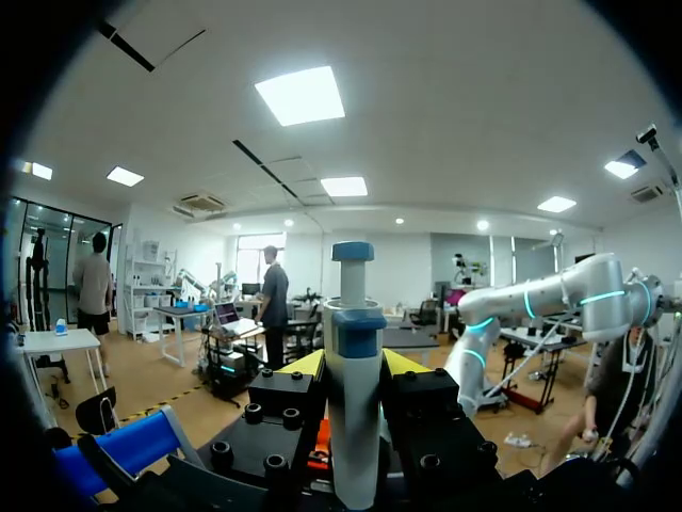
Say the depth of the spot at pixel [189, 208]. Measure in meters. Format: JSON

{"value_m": 3.549}

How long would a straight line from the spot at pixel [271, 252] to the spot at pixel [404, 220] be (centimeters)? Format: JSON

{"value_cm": 288.2}

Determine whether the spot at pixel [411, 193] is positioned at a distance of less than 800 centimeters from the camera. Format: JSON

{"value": true}

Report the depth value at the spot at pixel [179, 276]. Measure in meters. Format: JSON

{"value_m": 2.142}

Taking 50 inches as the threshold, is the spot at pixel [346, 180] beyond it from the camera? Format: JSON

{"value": true}

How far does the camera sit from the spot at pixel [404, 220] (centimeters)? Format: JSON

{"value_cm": 441.4}

